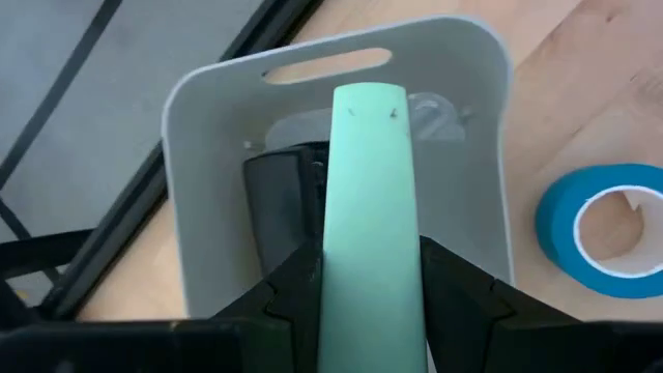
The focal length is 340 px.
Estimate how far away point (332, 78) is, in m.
0.16
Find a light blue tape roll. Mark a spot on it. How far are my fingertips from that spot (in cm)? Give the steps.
Where the fingertips would meet: pixel (365, 248), depth ≈ 11.0 cm
Light blue tape roll: pixel (625, 276), depth ≈ 15.1 cm
Ahead = object depth - fingertip depth = 15.1 - 11.0 = 4.1 cm
Right of the fingertips ≈ 12.2 cm
Down from the fingertips ≈ 2.0 cm
Total distance = sqrt(ahead^2 + right^2 + down^2) = sqrt(4.1^2 + 12.2^2 + 2.0^2) = 13.0 cm
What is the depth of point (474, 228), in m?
0.18
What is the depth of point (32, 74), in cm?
128.5
